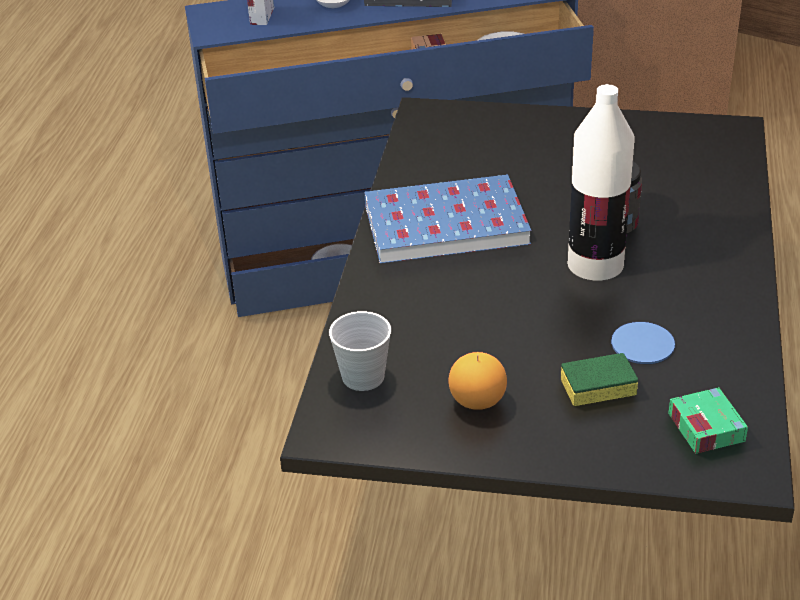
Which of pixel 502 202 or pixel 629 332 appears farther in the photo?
pixel 502 202

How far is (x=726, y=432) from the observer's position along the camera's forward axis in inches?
69.13

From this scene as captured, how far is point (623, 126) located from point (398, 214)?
0.427 m

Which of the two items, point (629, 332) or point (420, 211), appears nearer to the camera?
point (629, 332)

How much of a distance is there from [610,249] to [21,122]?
2.718 m

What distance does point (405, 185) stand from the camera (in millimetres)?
2295

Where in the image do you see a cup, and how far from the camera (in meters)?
(358,337), 1.908 meters

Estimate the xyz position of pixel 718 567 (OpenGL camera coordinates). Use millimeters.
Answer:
(650, -546, -2717)

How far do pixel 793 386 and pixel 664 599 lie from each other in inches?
28.96

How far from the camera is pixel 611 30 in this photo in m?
3.922

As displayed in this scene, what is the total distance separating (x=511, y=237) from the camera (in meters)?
2.134

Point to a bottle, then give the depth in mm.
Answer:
(600, 190), 1963 mm

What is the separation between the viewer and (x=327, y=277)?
338.4cm

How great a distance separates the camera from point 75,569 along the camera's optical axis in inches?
109.21

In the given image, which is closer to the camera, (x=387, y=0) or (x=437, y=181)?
(x=437, y=181)

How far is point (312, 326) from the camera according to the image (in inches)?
132.82

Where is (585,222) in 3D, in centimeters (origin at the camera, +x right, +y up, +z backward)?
(28.0, 11.7, -200.8)

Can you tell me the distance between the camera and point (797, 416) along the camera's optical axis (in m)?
3.054

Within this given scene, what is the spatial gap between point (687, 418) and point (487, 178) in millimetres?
644
